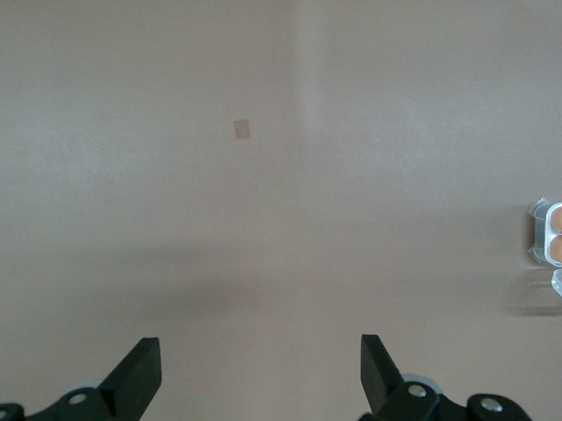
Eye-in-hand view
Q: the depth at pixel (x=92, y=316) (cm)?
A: Roughly 58.1 cm from the viewpoint.
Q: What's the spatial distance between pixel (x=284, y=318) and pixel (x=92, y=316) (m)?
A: Close to 0.329 m.
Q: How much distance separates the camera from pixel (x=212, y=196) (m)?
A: It's roughly 0.559 m from the lens.
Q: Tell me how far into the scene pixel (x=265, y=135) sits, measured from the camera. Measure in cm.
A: Roughly 54.9 cm.
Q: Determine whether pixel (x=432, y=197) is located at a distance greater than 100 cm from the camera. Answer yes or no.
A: No
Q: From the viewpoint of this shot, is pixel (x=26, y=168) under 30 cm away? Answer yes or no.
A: No
